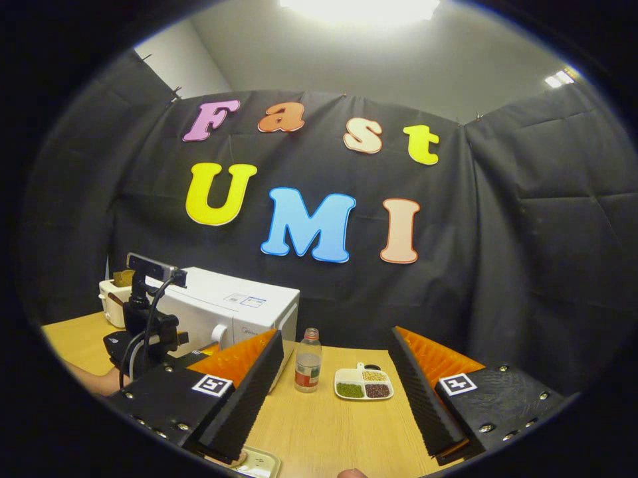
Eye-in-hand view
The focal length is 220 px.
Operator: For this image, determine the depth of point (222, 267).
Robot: I'd estimate 0.83 m.
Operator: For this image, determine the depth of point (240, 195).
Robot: I'd estimate 0.84 m.
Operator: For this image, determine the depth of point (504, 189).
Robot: I'd estimate 0.65 m.
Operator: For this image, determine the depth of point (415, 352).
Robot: I'd estimate 0.10 m.
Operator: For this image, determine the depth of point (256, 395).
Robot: I'd estimate 0.08 m.
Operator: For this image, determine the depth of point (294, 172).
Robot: I'd estimate 0.86 m.
